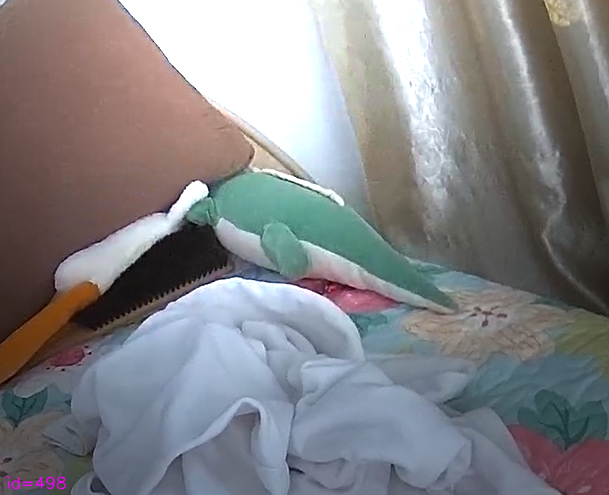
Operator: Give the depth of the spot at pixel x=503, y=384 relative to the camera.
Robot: 46.4 cm
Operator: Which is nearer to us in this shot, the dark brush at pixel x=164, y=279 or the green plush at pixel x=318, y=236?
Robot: the green plush
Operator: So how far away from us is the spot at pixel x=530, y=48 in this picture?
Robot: 75.0 cm
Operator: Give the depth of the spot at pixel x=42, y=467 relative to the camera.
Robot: 50.8 cm
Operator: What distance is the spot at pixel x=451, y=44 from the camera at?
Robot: 86.0 cm
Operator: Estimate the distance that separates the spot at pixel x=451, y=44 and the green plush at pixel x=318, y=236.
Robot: 39.5 cm
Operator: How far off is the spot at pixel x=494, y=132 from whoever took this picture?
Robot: 86.0 cm
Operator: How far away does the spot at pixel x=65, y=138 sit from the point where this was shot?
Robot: 71.3 cm
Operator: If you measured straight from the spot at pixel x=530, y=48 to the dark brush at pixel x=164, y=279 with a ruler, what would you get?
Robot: 54.1 cm
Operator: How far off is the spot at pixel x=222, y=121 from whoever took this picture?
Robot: 80.9 cm
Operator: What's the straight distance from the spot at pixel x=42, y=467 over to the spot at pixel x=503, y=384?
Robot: 39.9 cm
